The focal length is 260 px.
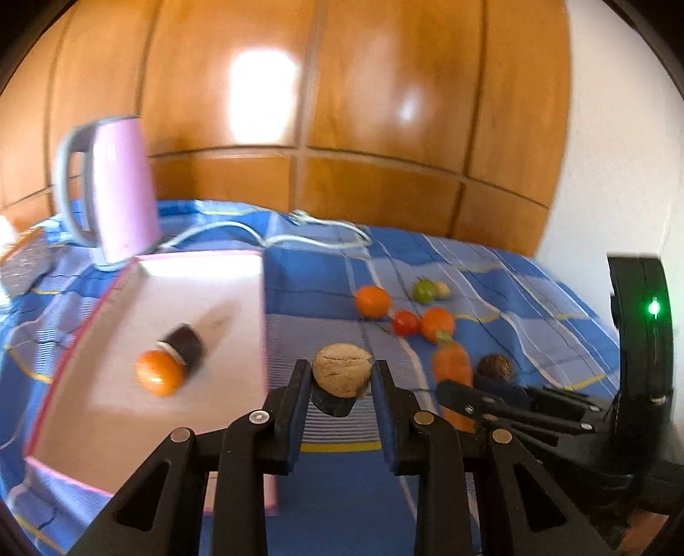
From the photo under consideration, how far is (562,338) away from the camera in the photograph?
30.7 cm

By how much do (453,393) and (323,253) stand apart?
0.999ft

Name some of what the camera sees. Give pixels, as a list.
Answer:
- pink tray [128, 427]

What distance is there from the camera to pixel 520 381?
22.4 centimetres

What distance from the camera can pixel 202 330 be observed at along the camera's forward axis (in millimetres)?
234

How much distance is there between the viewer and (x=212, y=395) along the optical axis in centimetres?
17.6

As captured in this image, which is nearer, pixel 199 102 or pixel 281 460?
pixel 281 460

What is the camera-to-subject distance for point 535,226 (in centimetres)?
63.5

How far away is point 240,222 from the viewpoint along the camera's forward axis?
485mm

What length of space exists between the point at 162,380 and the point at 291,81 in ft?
1.764

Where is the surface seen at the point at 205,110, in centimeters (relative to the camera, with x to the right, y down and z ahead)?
(-27.3, -38.0, 38.0)

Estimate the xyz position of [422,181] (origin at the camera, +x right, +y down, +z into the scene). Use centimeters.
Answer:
(18.7, -26.6, 53.6)

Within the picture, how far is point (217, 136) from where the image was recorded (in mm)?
419

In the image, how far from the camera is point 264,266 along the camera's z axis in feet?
1.159

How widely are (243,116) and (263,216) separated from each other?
0.721 feet

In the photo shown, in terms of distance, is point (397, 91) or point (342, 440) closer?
point (342, 440)

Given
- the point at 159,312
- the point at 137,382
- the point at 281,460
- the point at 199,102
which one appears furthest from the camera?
the point at 199,102

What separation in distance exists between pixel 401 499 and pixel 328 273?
0.962 feet
